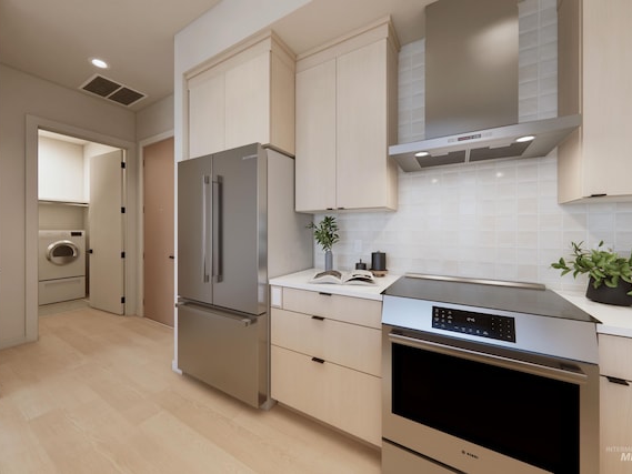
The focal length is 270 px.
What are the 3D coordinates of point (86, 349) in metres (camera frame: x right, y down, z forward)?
(-2.45, 1.19, 2.78)

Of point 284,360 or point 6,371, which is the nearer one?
point 284,360

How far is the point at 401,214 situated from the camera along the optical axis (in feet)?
6.78

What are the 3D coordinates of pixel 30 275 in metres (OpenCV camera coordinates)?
(-3.25, 0.44, 2.95)

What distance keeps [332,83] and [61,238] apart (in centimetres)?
549

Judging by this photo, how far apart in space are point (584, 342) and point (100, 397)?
2.90 m

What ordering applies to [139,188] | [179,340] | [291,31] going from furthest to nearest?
[139,188]
[179,340]
[291,31]

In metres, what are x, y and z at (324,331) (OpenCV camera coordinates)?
(0.05, 0.57, 1.65)

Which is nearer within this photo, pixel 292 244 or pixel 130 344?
pixel 292 244

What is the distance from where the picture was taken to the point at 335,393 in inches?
63.7

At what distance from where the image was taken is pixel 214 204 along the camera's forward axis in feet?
6.49

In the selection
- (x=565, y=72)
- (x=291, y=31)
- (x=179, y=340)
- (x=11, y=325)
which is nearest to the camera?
(x=565, y=72)

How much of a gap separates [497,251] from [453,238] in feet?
0.84

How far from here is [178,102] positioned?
2.40 metres

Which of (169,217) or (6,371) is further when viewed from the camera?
(169,217)

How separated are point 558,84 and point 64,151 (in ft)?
23.0

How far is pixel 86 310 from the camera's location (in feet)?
13.6

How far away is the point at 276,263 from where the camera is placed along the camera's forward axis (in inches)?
76.9

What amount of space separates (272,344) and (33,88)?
13.1 feet

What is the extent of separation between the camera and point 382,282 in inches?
70.1

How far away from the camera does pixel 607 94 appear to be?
128 cm

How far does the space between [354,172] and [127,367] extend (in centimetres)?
266

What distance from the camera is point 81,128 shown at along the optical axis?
3327 mm
